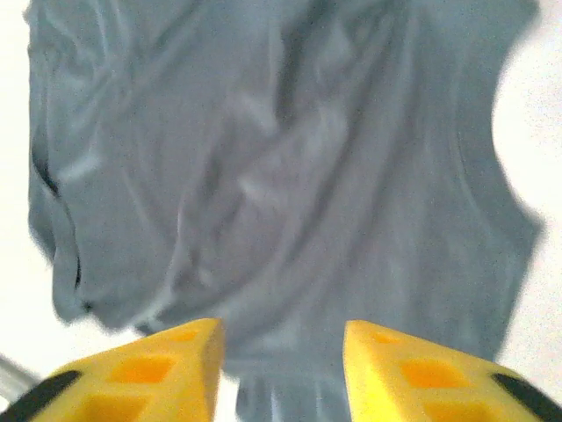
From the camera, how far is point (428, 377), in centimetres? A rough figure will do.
7
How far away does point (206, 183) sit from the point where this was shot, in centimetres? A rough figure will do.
37
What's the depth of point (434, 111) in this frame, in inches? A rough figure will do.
11
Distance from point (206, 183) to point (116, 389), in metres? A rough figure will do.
0.33
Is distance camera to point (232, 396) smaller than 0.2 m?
No.
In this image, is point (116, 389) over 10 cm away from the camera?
No.
